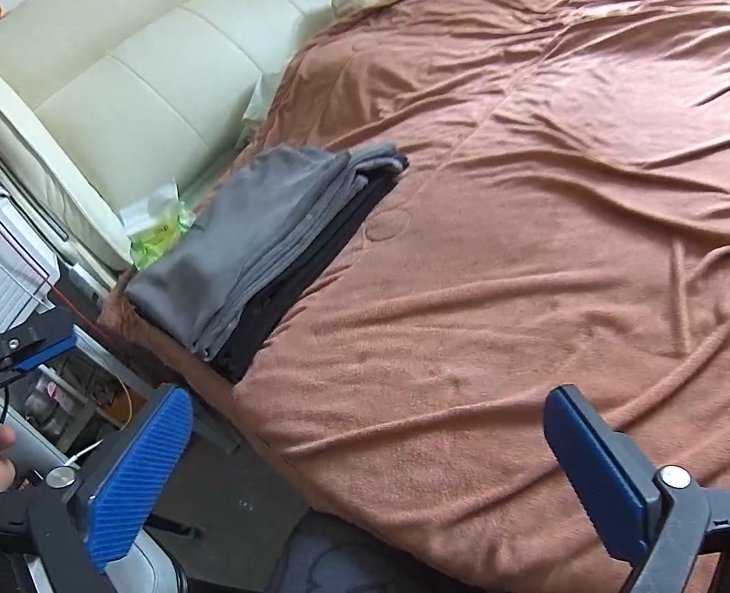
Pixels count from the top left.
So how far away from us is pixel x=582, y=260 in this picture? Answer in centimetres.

33

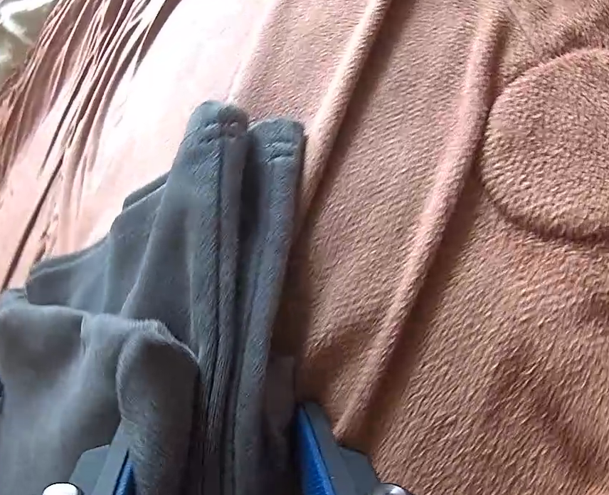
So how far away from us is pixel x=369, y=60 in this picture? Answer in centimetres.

14

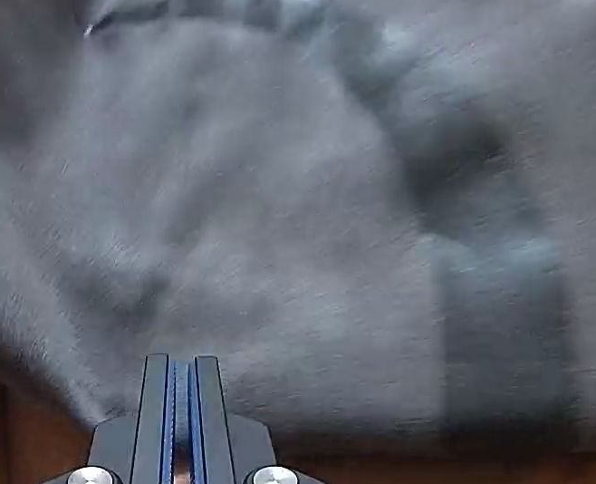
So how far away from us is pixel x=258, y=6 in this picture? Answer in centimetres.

21

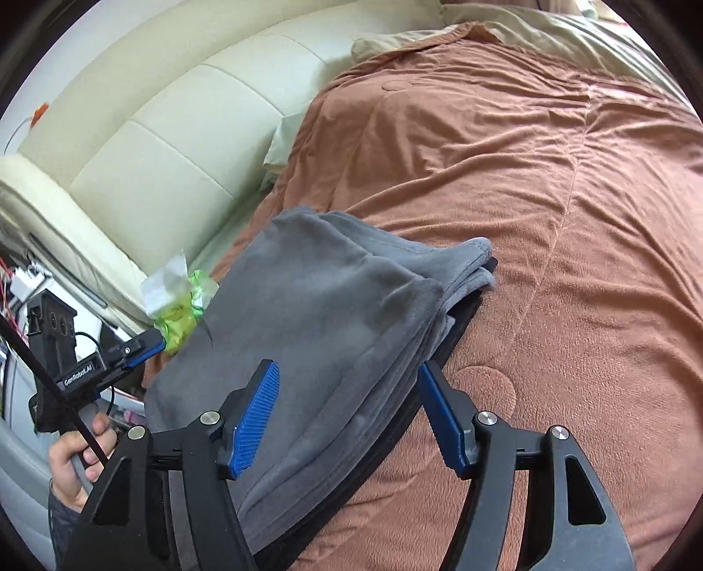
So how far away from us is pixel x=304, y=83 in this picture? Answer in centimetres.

63

